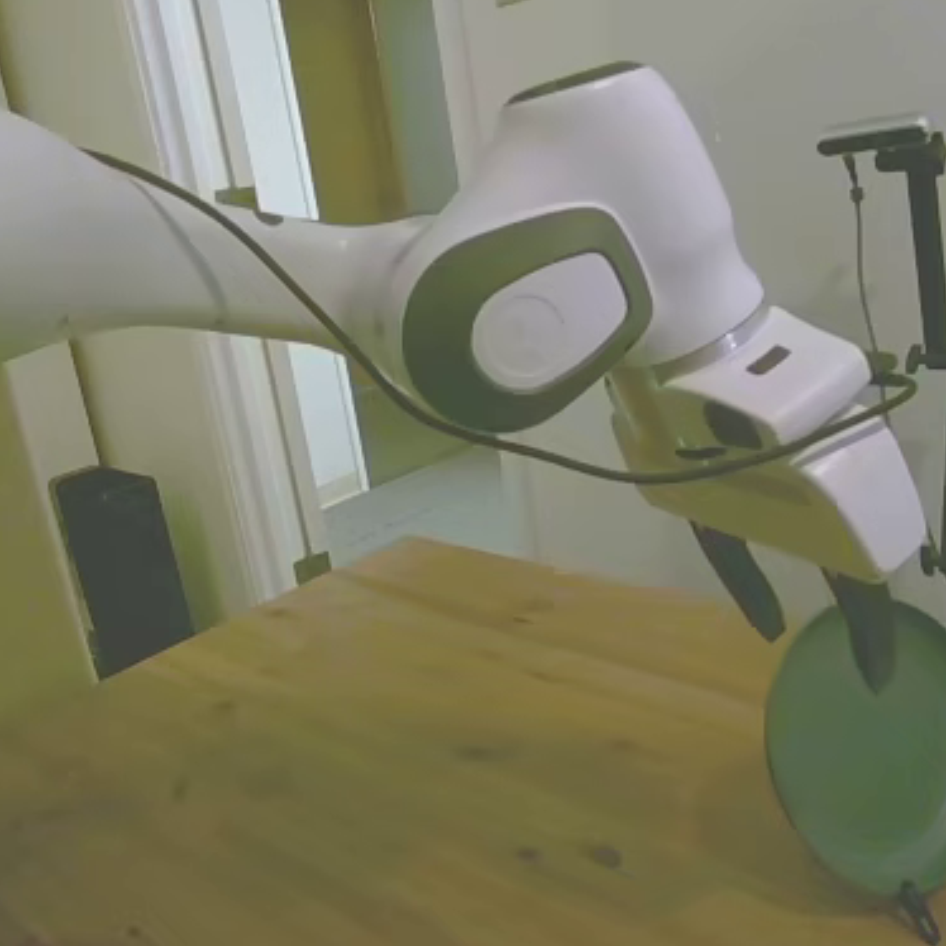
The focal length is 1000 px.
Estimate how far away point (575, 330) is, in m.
0.414
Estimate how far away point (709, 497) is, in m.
0.537
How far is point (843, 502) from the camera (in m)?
0.428
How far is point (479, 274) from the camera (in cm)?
39.9
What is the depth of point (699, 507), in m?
0.555
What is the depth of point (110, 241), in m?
0.421
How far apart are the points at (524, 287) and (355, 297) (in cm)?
12.5
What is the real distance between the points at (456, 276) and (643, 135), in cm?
10.2
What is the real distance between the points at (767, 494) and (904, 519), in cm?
6.7
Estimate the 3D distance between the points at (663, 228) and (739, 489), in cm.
14.6
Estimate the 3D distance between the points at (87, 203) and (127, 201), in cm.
3.6
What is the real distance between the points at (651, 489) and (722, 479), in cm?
8.6
